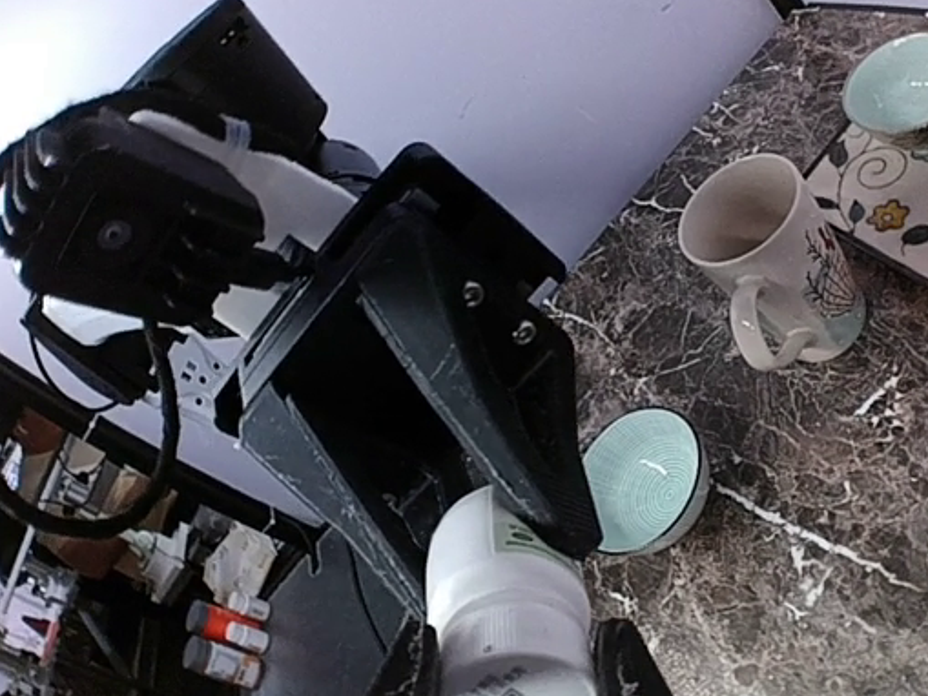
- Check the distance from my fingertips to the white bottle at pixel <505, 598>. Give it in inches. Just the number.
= 0.4
